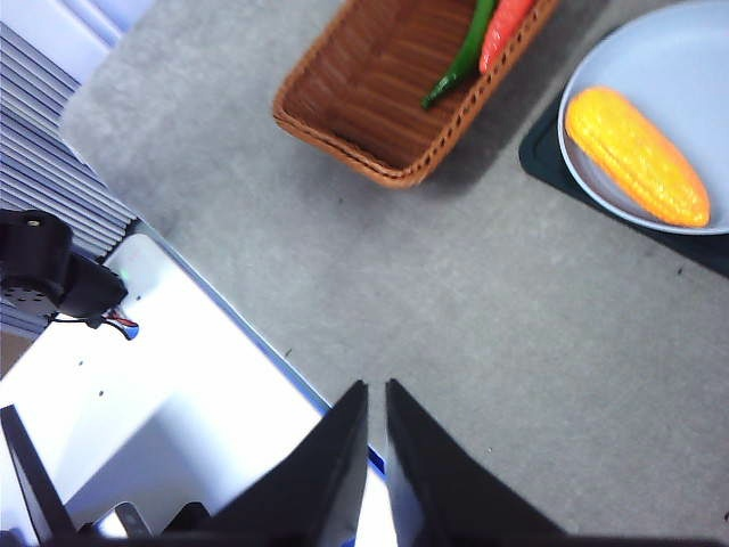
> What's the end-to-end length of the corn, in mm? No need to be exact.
135
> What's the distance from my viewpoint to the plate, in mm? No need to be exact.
429
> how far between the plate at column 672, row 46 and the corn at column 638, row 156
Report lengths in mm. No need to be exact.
131
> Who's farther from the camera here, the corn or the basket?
basket
